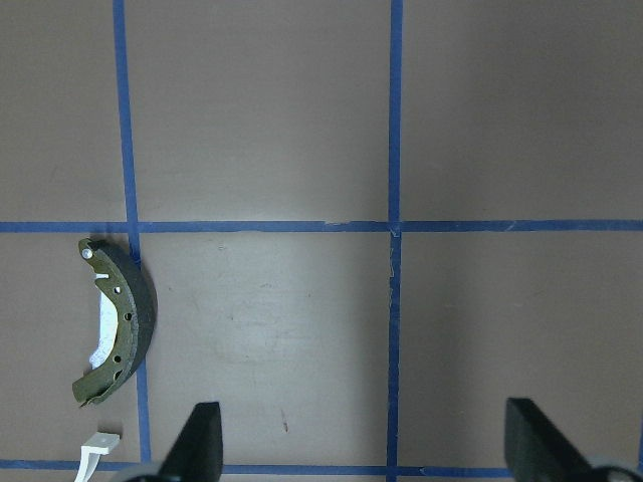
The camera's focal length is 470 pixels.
Need depth of the surface at column 97, row 371 from the camera. 428 millimeters
Is the surface at column 572, row 464 less than 46 millimeters from the camera? Return a boolean. false
Let me know the depth of the surface at column 505, row 303. 427 millimeters
In this photo, does the surface at column 411, row 318 lie less than 200 millimeters from the point the shot was taken from? Return a boolean. false
Please tell me the depth of the surface at column 241, row 84 as seen from the camera. 408 millimeters
Could you estimate how far the surface at column 109, row 139 is from the camera? 418 millimeters
